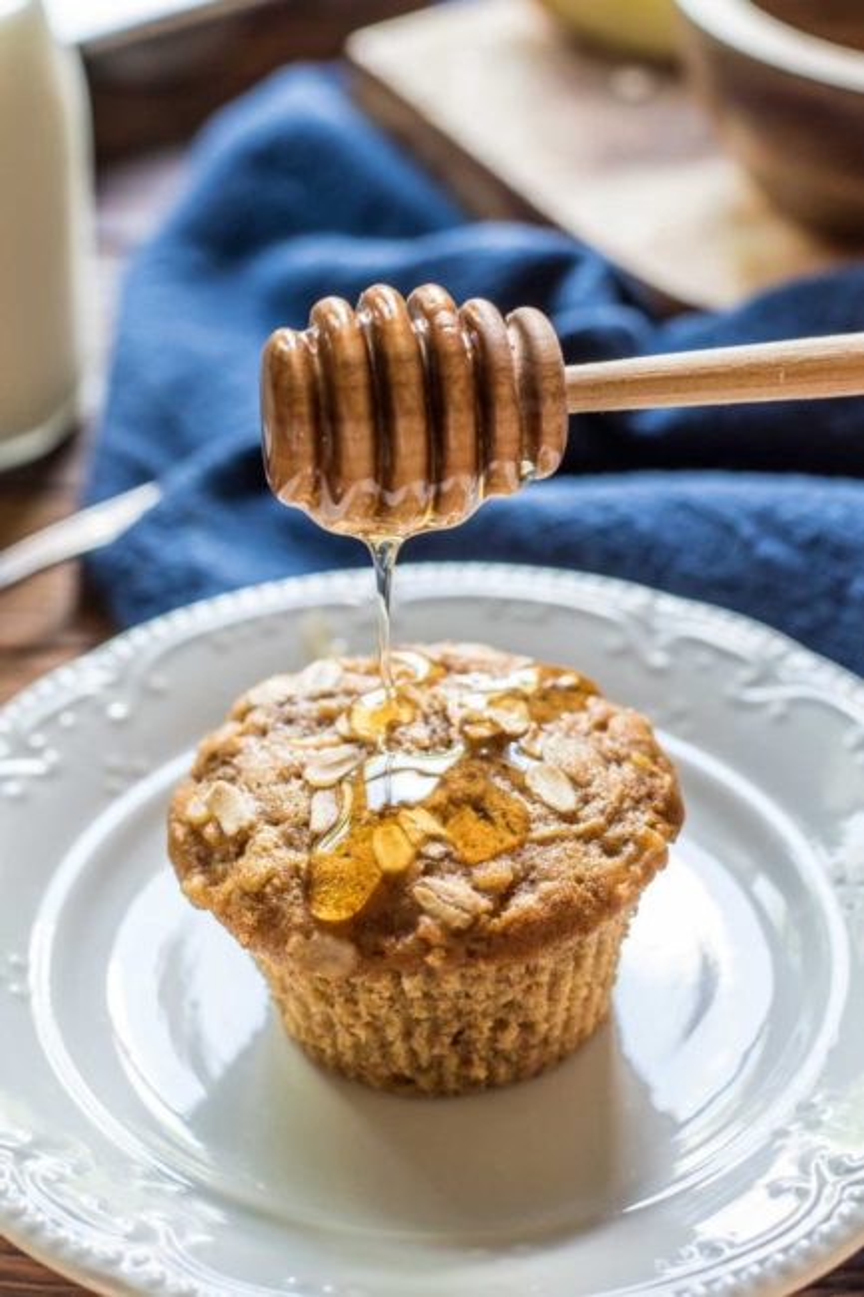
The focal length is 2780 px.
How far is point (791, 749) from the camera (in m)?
0.452
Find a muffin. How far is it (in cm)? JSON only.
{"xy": [430, 859], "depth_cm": 39.3}
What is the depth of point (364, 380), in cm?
35.5
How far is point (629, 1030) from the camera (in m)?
0.418
